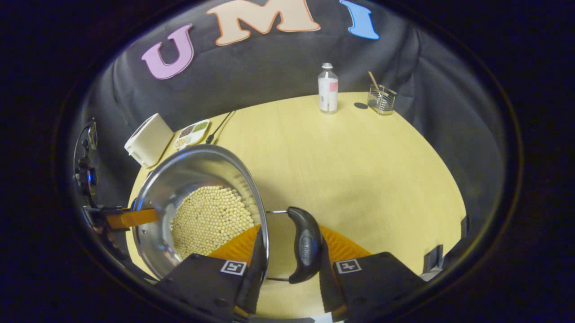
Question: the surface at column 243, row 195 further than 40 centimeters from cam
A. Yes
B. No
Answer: B.

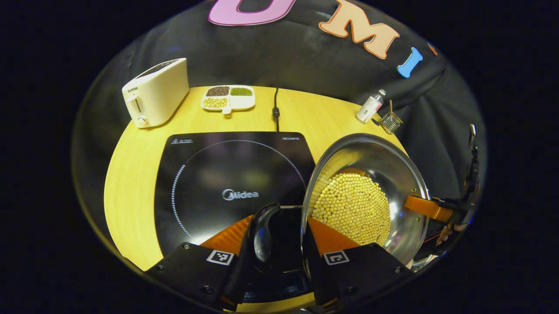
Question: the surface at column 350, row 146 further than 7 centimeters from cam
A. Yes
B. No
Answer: A.

